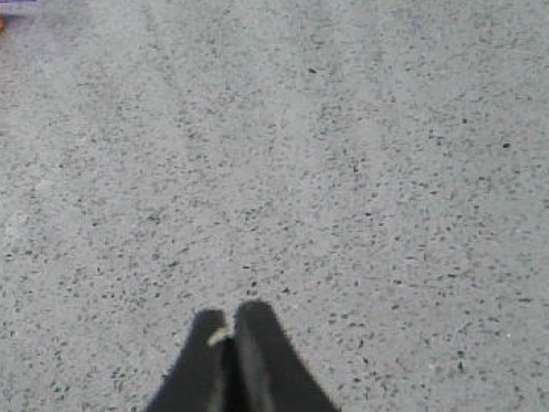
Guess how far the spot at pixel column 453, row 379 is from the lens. The camera is 27.0cm from the spot at pixel column 453, row 379.
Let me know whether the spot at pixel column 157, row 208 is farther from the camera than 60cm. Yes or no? No
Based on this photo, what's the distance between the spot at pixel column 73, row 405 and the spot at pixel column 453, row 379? It comes to 14.2cm.
